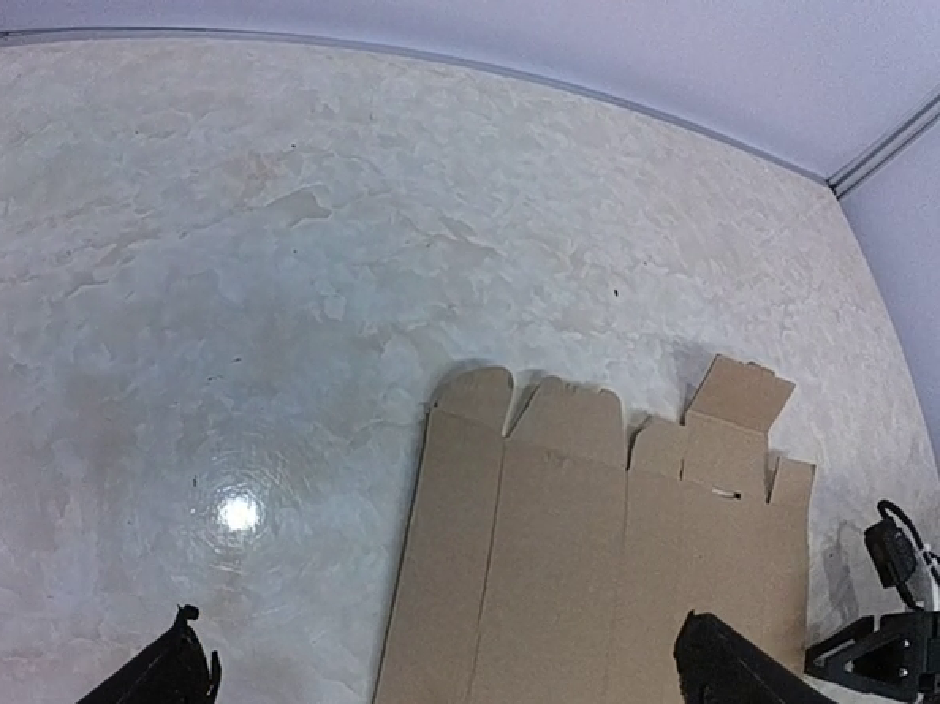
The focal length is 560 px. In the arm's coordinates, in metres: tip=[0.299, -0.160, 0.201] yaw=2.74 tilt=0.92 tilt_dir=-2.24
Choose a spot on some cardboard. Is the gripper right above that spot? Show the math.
Cardboard: at (557, 562)
Spot straight below the gripper: (316, 627)
Gap right in the picture ~ 0.141 m
Gap up in the picture ~ 0.036 m
Picture right, in the arm's axes = (cos(yaw), sin(yaw)) = (cos(2.74), sin(2.74)) = (-0.920, 0.391)
Picture up, in the arm's axes = (-sin(yaw), cos(yaw)) = (-0.391, -0.920)
Move = gap right * picture right + gap up * picture up = 0.141 * (-0.920, 0.391) + 0.036 * (-0.391, -0.920) = (-0.144, 0.022) m
Target = tip + move = (0.299, -0.160) + (-0.144, 0.022) = (0.155, -0.138) m
Distance to move = sqrt((-0.144)**2 + 0.022**2) = 0.146 m
Lined up (within 0.02 m)? 0.146 >= 0.02, so no
